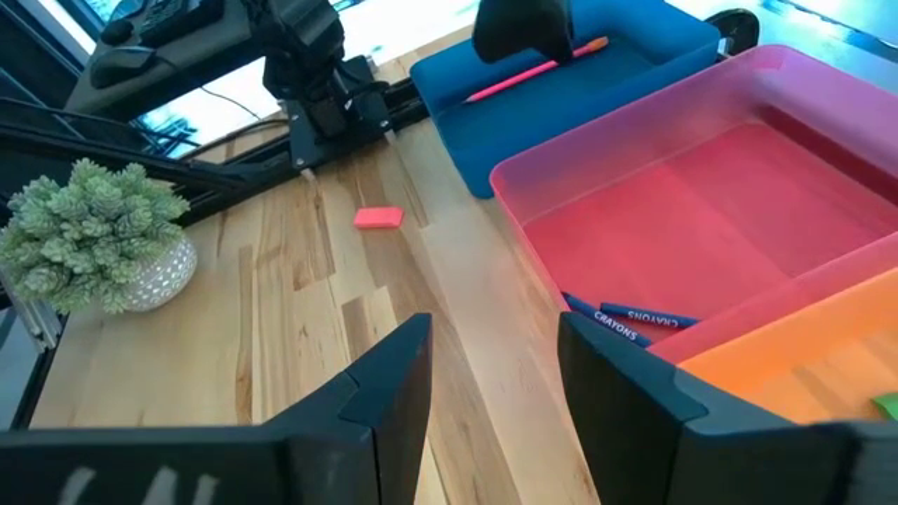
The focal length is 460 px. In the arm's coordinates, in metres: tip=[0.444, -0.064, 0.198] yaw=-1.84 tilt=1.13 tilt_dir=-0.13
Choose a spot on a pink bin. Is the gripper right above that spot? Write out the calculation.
Pink bin: at (702, 197)
Where the gripper would land: below the image
Offset right in the image ≈ 0.139 m
Offset up in the image ≈ 0.223 m
Image right, in the arm's axes = (cos(yaw), sin(yaw)) = (cos(-1.84), sin(-1.84)) = (-0.266, -0.964)
Image up, in the arm's axes = (-sin(yaw), cos(yaw)) = (0.964, -0.266)
Move = offset right × image right + offset up × image up = 0.139 × (-0.266, -0.964) + 0.223 × (0.964, -0.266) = (0.178, -0.193) m
Goal = tip + move = (0.444, -0.064) + (0.178, -0.193) = (0.622, -0.257) m
Distance to move = √(0.178² + (-0.193)²) = 0.263 m
Lined up (within 0.02 m)? 0.263 ≥ 0.02, so no
